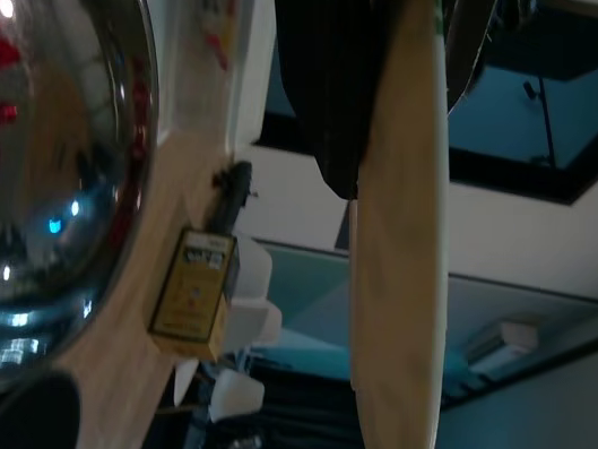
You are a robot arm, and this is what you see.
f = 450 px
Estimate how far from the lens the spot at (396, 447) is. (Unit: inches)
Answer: 2.9
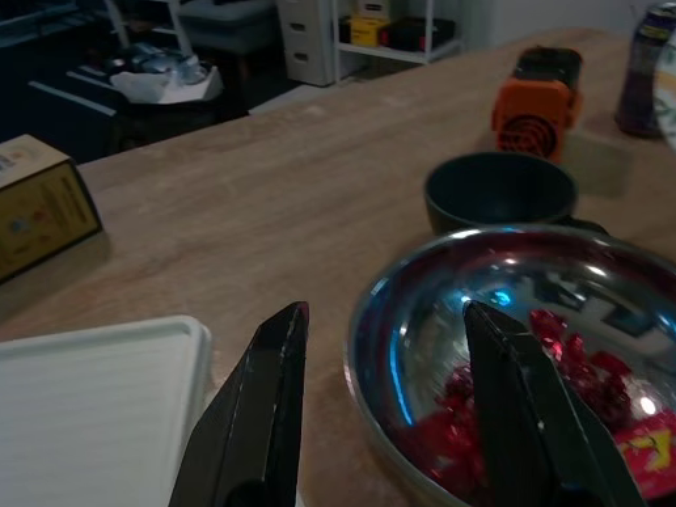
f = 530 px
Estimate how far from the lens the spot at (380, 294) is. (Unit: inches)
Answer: 10.6
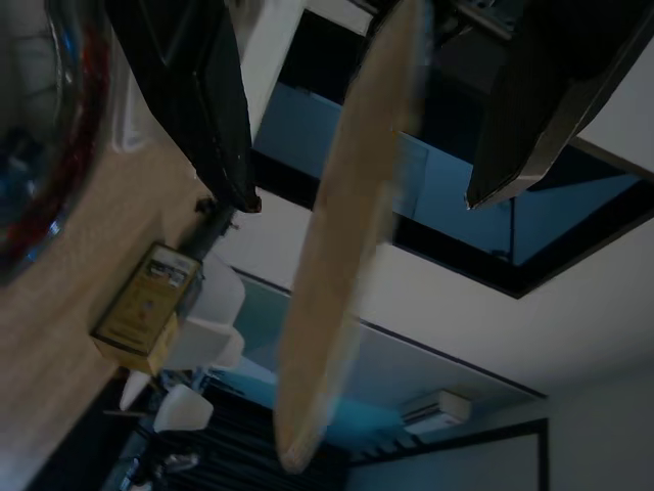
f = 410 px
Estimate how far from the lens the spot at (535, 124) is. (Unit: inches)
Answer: 2.9
